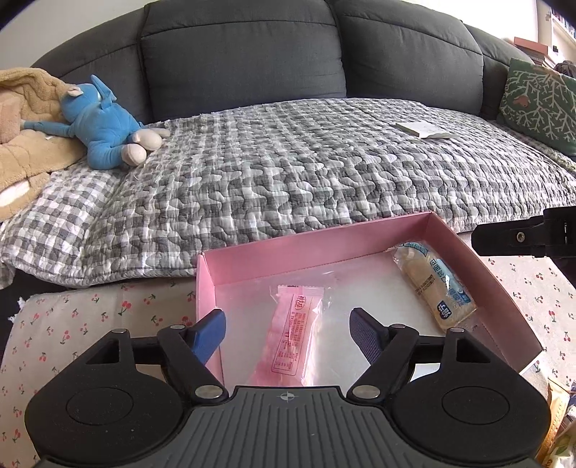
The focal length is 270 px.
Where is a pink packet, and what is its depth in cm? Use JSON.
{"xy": [280, 366], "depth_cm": 17.1}
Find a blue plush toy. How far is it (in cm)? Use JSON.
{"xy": [112, 137], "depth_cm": 43.4}
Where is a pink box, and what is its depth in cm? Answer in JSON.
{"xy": [499, 324], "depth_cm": 18.5}
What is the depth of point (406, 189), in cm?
29.7
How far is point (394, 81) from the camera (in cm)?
65.2
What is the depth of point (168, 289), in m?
0.264
